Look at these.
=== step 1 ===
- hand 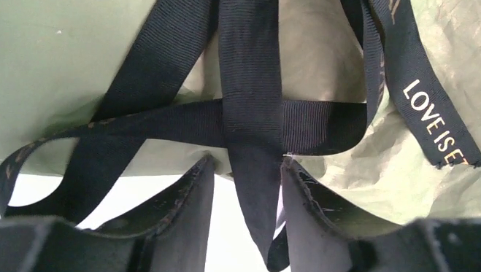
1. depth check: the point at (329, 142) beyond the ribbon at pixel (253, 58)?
Yes.
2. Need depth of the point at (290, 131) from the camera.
Approx. 5.5 inches.
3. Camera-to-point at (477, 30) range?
Approx. 5.8 inches.
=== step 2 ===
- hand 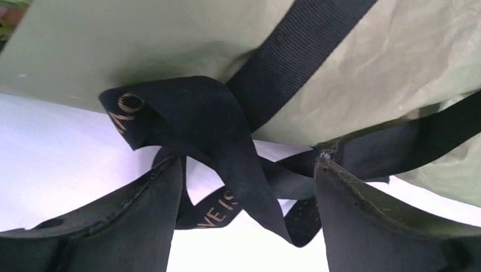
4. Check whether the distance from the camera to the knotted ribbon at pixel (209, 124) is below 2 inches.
No.
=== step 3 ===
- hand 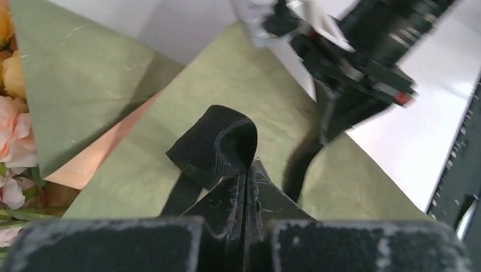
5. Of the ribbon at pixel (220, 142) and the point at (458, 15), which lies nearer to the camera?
The ribbon at pixel (220, 142).
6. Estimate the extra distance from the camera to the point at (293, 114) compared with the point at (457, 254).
Approx. 10.9 inches.
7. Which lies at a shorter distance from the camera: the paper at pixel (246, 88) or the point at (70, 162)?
The point at (70, 162).
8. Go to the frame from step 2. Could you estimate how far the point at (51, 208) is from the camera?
Approx. 8.6 inches.
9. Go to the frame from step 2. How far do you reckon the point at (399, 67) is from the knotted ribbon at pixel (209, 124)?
Approx. 3.2 inches.
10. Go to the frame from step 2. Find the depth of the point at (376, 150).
Approx. 6.1 inches.
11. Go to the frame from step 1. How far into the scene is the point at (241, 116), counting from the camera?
Approx. 5.2 inches.
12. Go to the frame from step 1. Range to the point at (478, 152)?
Approx. 6.8 inches.
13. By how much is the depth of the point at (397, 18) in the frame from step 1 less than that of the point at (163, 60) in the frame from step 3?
6.7 inches.
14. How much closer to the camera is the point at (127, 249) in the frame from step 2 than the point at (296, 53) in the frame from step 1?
1.9 inches.
